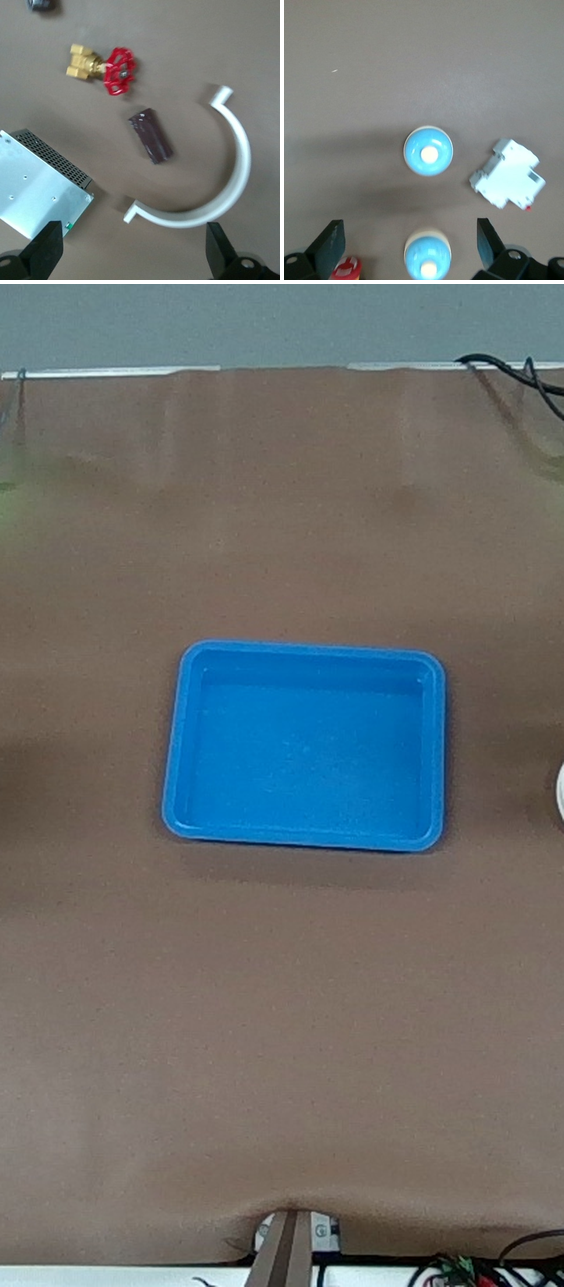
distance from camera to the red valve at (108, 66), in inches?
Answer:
9.8
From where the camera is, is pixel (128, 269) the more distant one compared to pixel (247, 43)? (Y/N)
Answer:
Y
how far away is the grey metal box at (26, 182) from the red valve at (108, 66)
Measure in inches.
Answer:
6.6
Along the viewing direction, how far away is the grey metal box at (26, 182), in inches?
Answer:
11.6
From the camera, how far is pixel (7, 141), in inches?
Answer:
11.3
